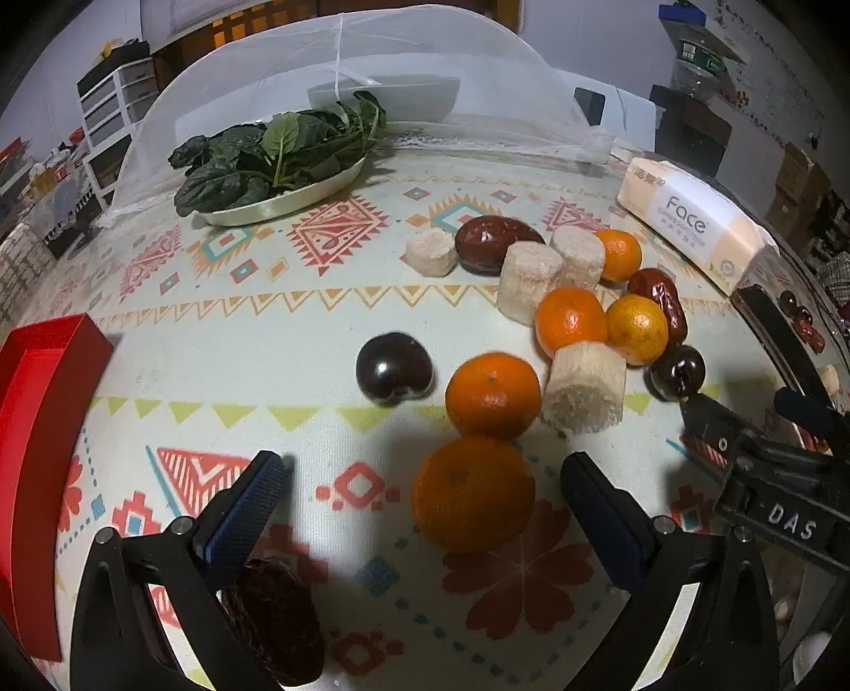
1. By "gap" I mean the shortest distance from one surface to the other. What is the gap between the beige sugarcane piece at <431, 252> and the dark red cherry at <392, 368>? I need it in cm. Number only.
6.1
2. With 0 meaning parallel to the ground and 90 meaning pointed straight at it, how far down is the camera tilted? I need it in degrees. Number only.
52
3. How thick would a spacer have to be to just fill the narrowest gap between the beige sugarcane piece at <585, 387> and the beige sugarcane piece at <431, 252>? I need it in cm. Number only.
7.8
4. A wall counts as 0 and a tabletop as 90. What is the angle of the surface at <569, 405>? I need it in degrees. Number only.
1
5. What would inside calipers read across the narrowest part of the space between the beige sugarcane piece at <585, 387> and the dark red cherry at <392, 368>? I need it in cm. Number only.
4.1
